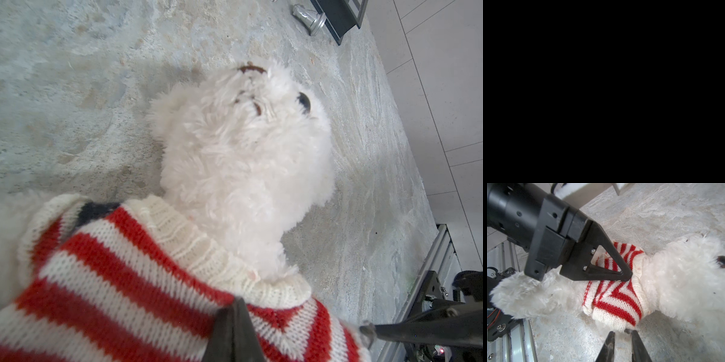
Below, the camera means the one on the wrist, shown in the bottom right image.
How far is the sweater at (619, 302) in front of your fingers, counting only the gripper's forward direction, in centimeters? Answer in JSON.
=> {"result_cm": 3.3}
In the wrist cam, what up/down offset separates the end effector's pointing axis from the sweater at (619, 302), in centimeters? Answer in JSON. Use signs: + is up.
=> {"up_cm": 1.1}
